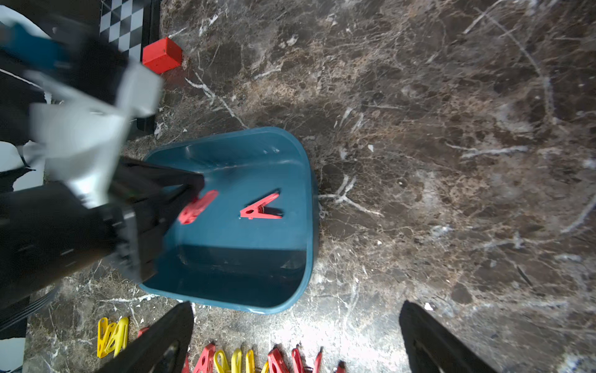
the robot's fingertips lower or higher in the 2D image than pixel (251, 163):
lower
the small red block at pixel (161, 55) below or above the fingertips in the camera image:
above
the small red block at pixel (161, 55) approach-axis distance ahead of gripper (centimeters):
33
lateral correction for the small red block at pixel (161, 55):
left
